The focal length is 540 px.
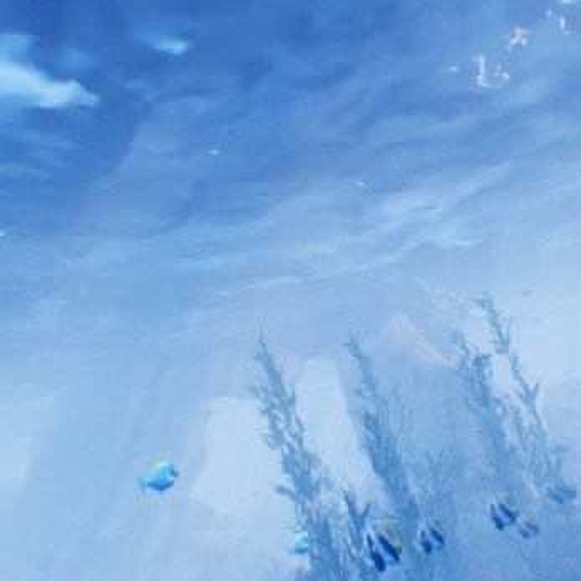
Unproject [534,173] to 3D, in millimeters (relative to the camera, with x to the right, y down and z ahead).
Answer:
(8837, -4201, 18264)

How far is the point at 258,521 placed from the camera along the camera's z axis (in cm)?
4014

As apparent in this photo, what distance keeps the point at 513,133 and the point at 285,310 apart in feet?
49.7

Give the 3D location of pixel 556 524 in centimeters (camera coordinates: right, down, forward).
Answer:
(720, 633, 1319)

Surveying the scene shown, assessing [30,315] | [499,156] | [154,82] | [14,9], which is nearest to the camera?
[14,9]

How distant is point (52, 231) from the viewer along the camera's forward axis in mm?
15667

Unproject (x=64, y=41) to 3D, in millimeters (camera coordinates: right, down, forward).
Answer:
(-3560, -4048, 9701)

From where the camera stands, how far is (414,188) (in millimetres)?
17485

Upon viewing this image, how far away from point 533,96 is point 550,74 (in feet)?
2.72

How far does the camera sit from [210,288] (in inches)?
889

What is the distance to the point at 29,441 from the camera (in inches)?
1947

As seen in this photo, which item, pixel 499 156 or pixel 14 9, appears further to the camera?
pixel 499 156

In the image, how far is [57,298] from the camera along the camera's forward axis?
2024 cm

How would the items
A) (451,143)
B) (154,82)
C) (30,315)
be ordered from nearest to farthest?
(154,82) → (451,143) → (30,315)

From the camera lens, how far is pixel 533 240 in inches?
1024

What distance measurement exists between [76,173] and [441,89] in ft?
28.5

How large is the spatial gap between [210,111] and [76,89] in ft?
8.28

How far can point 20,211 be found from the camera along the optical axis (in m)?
14.4

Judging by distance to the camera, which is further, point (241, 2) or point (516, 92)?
point (516, 92)

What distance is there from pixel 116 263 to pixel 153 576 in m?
17.7

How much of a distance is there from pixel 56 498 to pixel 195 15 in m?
29.6

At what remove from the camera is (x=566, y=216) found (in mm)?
23614
